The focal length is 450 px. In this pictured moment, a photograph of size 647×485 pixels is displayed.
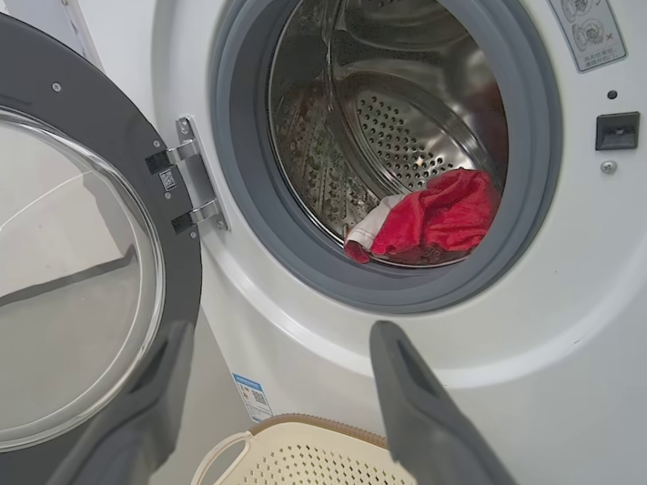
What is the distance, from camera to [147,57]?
1.417ft

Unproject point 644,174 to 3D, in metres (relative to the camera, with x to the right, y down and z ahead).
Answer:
(0.186, -0.039, 0.278)

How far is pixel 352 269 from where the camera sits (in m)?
0.490

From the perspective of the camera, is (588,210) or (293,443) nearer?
(588,210)

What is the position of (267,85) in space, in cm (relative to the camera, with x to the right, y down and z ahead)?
(-5.8, -16.3, 46.2)

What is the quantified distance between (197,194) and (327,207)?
0.525ft

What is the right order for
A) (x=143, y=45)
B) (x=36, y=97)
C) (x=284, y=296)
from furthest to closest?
1. (x=284, y=296)
2. (x=143, y=45)
3. (x=36, y=97)

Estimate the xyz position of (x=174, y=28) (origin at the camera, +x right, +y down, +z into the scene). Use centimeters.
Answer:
(-14.5, -20.9, 42.0)

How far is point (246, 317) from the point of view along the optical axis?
0.560m

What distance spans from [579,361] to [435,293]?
117mm

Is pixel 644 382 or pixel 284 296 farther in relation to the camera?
pixel 284 296

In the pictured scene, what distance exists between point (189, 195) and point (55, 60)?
0.602 ft

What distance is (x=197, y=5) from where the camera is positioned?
394mm

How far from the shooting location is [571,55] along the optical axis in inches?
10.66

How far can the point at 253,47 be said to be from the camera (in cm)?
40.8

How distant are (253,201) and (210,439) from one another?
0.461 metres

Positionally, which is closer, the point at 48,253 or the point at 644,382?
the point at 644,382

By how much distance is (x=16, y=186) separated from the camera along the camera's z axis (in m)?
0.353

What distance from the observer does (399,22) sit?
23.70 inches

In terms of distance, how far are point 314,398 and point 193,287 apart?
21.2 cm

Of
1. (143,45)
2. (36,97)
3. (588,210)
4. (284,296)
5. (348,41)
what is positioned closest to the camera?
(588,210)

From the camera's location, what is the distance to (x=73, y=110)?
0.385 meters

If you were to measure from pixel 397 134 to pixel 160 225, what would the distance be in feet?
1.239
